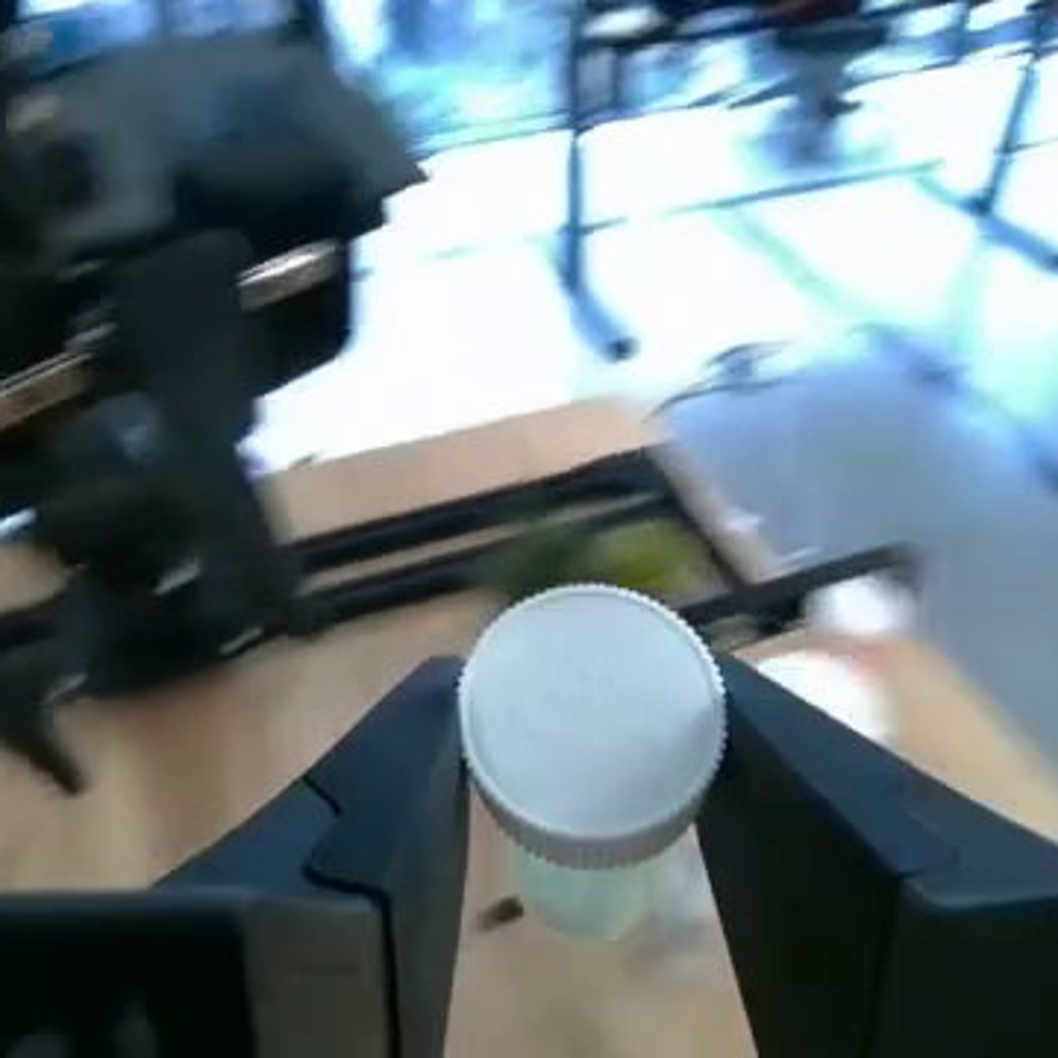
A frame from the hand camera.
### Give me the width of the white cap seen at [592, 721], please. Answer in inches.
1.0 inches

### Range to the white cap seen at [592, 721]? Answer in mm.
89 millimeters

